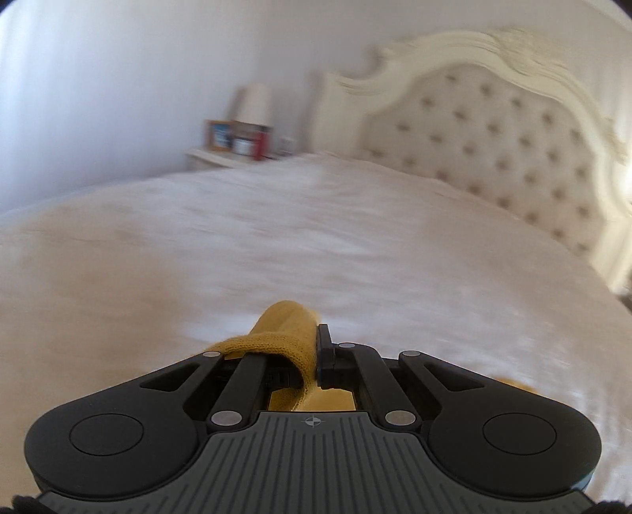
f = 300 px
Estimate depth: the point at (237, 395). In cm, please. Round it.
Looks like 7 centimetres.

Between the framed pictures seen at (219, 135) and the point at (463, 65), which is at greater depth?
Farther: the framed pictures seen at (219, 135)

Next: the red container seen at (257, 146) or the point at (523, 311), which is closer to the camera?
The point at (523, 311), I think.

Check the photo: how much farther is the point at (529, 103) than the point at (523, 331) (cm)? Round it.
Around 36 centimetres, I think.

